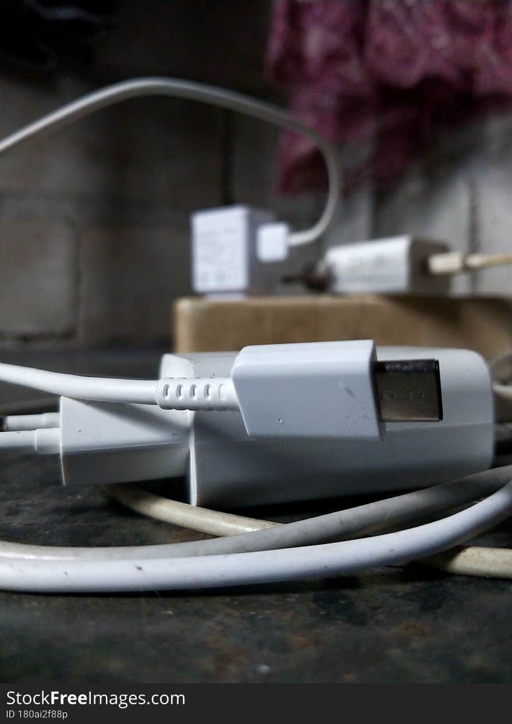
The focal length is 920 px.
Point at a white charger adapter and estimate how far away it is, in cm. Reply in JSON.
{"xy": [384, 267], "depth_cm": 37.5}
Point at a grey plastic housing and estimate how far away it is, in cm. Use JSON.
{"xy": [280, 459], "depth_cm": 18.6}
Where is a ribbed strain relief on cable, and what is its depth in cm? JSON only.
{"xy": [196, 394], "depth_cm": 16.7}
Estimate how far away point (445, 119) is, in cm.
48.7
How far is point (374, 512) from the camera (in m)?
0.17
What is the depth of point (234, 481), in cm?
18.4
